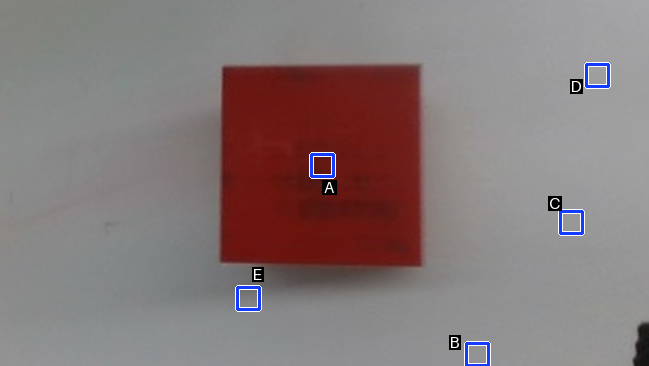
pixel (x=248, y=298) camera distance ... 281 millimetres
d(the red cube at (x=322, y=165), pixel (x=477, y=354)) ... 85 millimetres
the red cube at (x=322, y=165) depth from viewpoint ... 231 millimetres
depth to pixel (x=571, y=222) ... 277 millimetres
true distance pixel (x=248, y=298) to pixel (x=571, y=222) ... 100 millimetres
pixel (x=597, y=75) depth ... 279 millimetres
